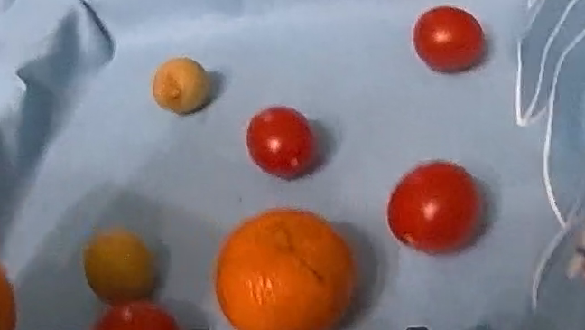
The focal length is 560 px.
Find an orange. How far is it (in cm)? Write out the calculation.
Location: (282, 271)
Opposite edges: (215, 276), (355, 276)
Size in pixels = 355 − 215 = 140 px
True size ≈ 4.0 cm
Depth = focal length × true size ÷ size in pixels = 560 × 4.0 ÷ 140 = 16.0 cm
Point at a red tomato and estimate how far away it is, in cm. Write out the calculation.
Location: (432, 210)
Opposite edges: (387, 207), (480, 207)
Size in pixels = 480 − 387 = 93 px
True size ≈ 2.9 cm
Depth = focal length × true size ÷ size in pixels = 560 × 2.9 ÷ 93 = 17.5 cm
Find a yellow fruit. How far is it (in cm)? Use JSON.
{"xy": [116, 259], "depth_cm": 18.8}
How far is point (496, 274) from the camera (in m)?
0.166
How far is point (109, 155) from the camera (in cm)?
25.1
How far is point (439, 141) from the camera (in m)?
0.206
